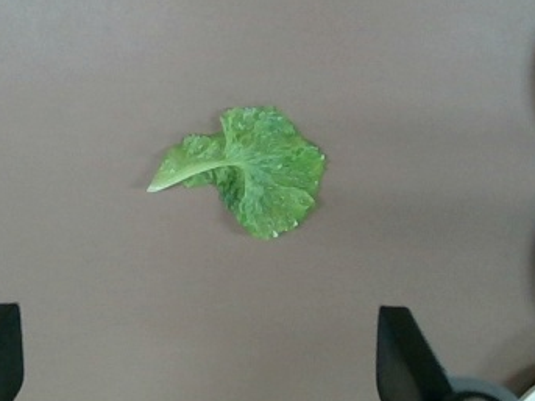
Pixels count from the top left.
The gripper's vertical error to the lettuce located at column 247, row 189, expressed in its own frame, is 5 centimeters down.
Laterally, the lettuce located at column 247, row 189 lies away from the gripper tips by 2 centimeters right.
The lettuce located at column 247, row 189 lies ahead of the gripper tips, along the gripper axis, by 43 centimeters.
